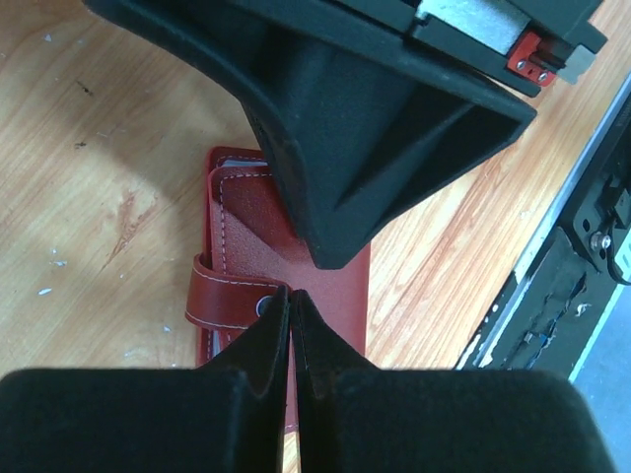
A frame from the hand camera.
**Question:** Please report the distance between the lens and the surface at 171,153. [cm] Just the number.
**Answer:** 15.5

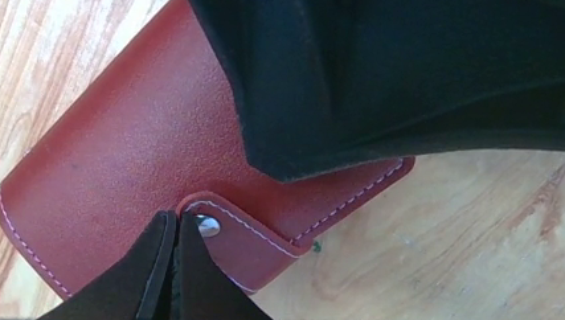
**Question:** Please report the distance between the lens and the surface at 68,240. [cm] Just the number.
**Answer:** 15.6

